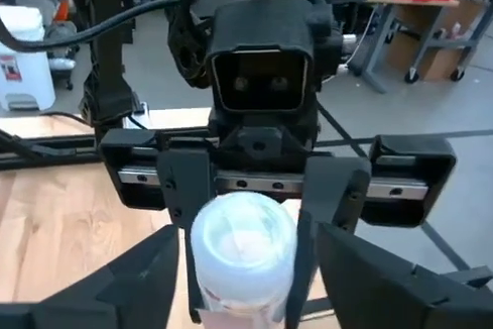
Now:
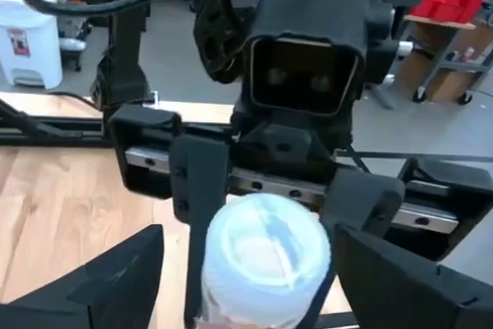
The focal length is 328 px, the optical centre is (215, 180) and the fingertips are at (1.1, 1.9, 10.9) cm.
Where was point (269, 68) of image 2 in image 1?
[235, 76]
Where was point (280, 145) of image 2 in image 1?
[255, 145]
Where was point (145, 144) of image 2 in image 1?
[135, 162]
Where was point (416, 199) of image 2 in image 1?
[391, 172]
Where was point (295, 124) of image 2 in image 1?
[265, 123]
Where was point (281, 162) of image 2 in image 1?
[259, 160]
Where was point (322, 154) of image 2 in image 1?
[294, 147]
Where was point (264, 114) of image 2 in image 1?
[237, 119]
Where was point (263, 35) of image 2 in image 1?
[220, 52]
